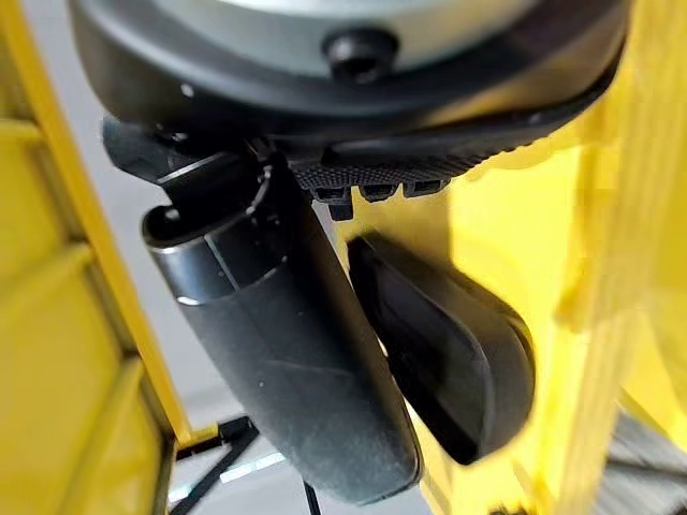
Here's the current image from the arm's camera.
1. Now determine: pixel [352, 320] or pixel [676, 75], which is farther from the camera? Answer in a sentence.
From the camera's viewpoint, the farther of pixel [352, 320] and pixel [676, 75] is pixel [676, 75].
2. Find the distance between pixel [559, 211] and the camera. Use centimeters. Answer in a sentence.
Measured from the camera, pixel [559, 211] is 16.7 centimeters away.
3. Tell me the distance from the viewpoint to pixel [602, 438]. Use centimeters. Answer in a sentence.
Looking through the camera, pixel [602, 438] is about 20.3 centimeters away.
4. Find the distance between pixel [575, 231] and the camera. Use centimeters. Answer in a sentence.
From where the picture was taken, pixel [575, 231] is about 16.2 centimeters away.
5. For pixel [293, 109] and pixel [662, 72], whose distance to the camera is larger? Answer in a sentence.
Between pixel [293, 109] and pixel [662, 72], the one lying at greater depth is pixel [662, 72].
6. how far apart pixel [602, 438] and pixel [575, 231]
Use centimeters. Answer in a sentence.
The actual distance between pixel [602, 438] and pixel [575, 231] is close to 14.0 centimeters.
